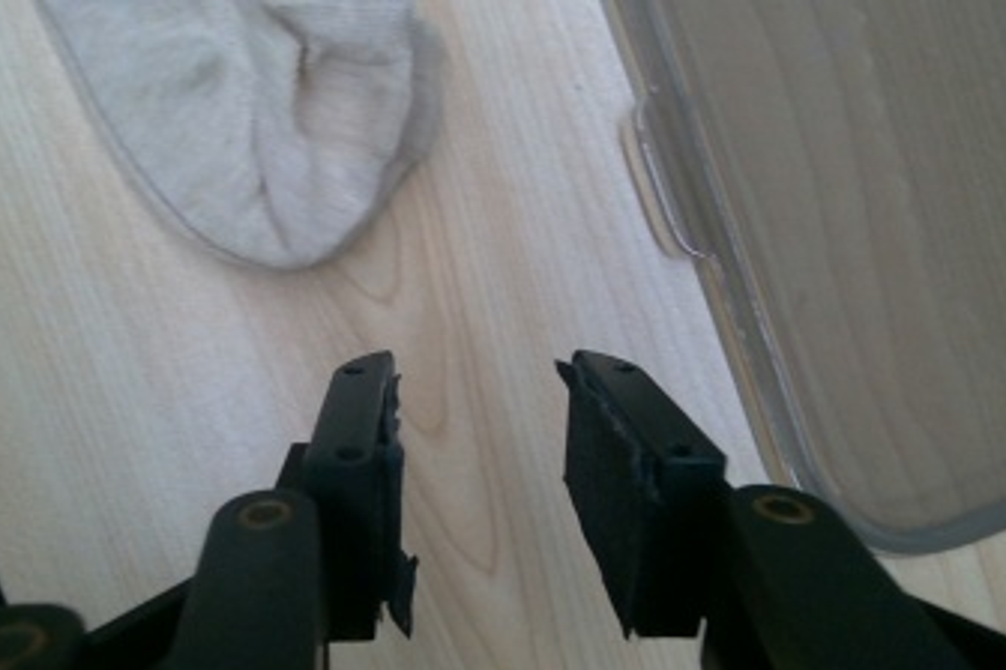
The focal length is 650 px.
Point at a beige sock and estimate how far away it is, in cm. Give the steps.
Pixel: (261, 97)
Opposite edges: (106, 134), (432, 134)
Apparent size = 432 - 106 = 326 px
True size ≈ 8.1 cm
Depth = focal length × true size / apparent size = 650 × 8.1 / 326 = 16.2 cm
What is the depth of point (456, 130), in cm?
16.6
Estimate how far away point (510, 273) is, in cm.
16.9
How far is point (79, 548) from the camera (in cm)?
16.7
